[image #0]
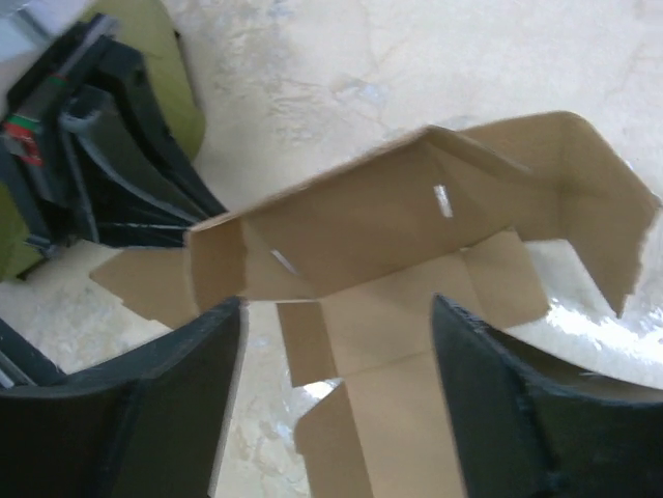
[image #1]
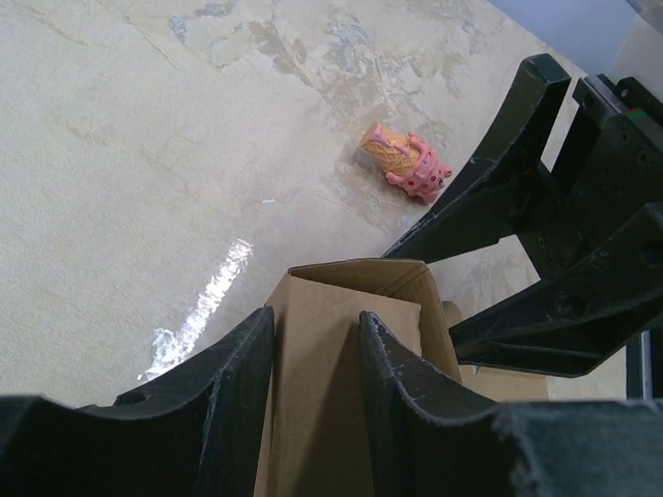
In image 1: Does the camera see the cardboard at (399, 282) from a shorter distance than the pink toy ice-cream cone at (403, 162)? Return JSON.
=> {"result": true}
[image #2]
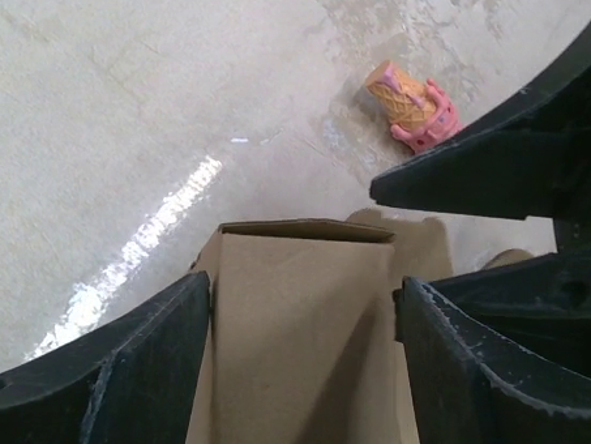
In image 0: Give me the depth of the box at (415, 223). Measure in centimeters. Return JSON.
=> {"result_cm": 22.3}
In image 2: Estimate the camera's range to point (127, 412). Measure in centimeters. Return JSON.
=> {"result_cm": 9.1}
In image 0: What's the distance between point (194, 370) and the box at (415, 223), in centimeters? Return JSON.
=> {"result_cm": 15.1}
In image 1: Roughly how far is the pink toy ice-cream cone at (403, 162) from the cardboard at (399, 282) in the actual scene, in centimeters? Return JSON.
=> {"result_cm": 14.2}
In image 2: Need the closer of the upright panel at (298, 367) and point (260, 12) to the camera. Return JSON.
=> {"result": "upright panel at (298, 367)"}
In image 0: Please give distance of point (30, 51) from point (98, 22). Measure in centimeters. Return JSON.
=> {"result_cm": 4.4}
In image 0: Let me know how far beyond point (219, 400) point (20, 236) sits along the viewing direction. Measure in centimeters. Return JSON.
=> {"result_cm": 26.0}
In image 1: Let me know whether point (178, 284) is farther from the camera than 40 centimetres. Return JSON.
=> {"result": false}
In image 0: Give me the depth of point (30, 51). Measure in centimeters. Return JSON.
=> {"result_cm": 14.3}
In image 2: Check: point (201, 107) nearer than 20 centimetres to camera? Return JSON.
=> {"result": false}
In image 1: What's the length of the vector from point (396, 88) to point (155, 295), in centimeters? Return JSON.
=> {"result_cm": 27.5}
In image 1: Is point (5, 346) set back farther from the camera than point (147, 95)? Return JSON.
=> {"result": false}
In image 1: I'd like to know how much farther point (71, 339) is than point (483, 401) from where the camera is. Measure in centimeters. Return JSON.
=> {"result_cm": 12.9}
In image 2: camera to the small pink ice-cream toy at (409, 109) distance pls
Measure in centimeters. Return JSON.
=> {"result_cm": 28.8}
